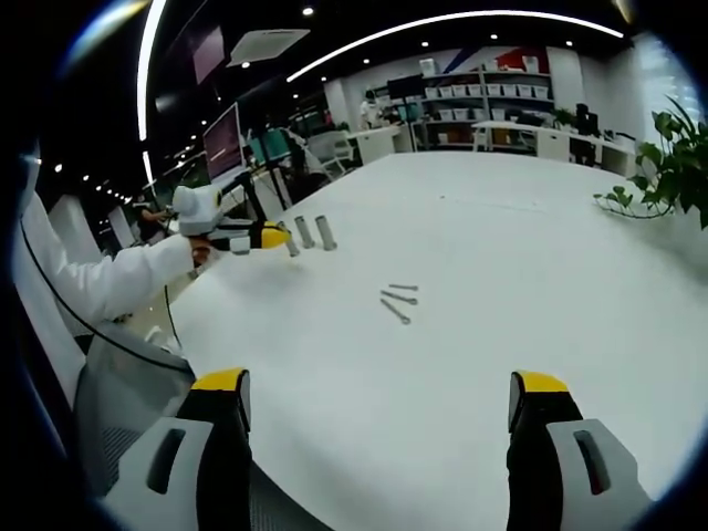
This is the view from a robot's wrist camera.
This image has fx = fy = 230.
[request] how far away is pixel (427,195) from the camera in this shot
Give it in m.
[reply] It's 0.545 m away.
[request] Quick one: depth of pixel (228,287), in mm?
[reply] Its depth is about 423 mm.
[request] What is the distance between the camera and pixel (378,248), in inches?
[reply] About 15.7 in.
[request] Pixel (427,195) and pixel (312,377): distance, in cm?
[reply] ~48.4 cm
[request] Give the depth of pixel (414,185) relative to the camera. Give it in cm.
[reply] Estimated at 62.9 cm.
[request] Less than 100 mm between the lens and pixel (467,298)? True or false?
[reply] false
